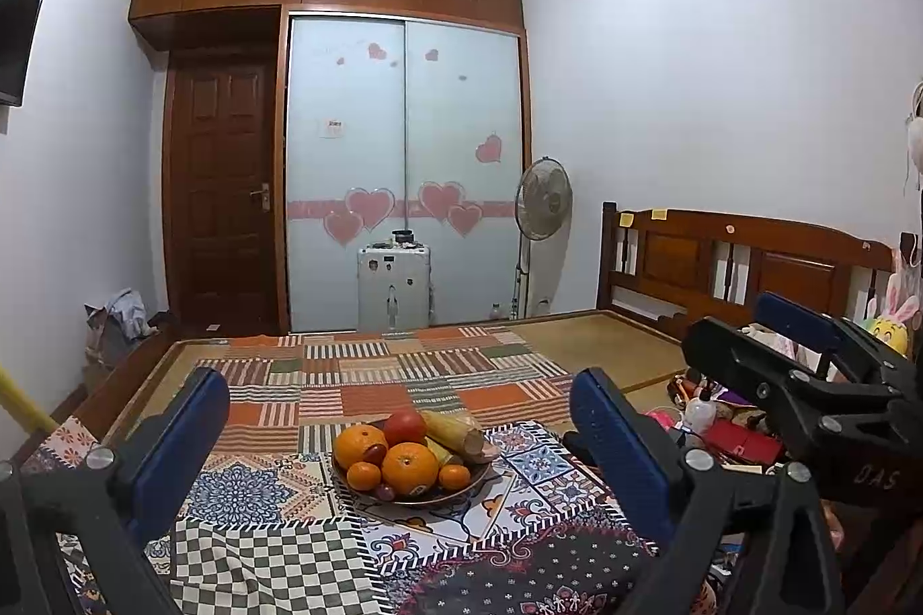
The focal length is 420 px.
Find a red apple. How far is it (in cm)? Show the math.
Location: (405, 427)
Edges: (382, 429), (426, 424)
Size in pixels = sqrt((426 - 382)^2 + (429 - 424)^2) = 44 px
True size ≈ 5.1 cm
Depth = focal length * true size / size in pixels = 420 * 5.1 / 44 = 48.7 cm
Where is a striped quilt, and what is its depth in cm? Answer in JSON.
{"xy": [400, 370], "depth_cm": 123.3}
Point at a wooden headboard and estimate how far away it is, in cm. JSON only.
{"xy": [729, 263], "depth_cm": 114.0}
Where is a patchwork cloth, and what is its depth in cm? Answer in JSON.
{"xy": [272, 572], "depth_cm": 28.6}
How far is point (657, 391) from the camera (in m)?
0.973
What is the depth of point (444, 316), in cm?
251.3
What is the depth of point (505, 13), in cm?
238.7
